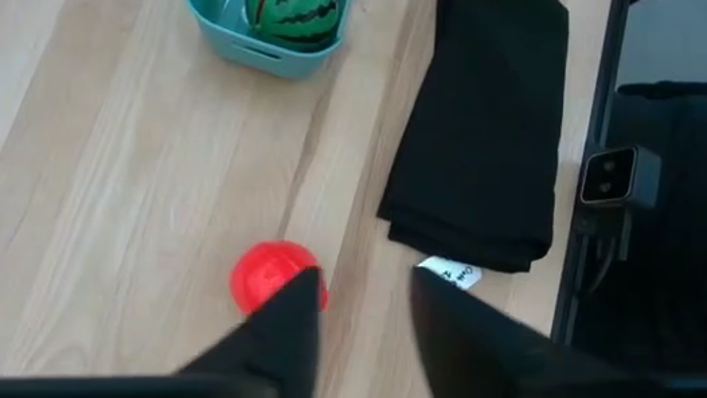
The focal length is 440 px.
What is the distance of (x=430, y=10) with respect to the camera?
37.1 cm

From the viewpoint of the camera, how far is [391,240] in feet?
1.083

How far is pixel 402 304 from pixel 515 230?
9.9 centimetres

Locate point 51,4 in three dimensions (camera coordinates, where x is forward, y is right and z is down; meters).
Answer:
(0.291, -0.208, -0.134)

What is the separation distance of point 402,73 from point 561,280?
21.5 centimetres

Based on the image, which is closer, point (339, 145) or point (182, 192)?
point (182, 192)

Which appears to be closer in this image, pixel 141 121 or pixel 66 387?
pixel 66 387

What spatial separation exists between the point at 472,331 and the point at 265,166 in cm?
26.1

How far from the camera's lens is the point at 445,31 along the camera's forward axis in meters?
0.351

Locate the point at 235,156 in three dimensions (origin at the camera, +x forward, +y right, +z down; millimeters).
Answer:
(310, -85, -30)

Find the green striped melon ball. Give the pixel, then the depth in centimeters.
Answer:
[293, 6], 27.6 centimeters

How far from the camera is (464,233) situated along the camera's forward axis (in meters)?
0.328

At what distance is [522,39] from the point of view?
360mm

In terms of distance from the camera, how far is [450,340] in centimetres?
8.1

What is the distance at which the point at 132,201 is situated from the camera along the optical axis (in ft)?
0.943

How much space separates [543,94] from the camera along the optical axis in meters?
0.370

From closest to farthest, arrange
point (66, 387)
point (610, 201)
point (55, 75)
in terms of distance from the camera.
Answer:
point (66, 387), point (55, 75), point (610, 201)

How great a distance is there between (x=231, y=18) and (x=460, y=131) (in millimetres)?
193
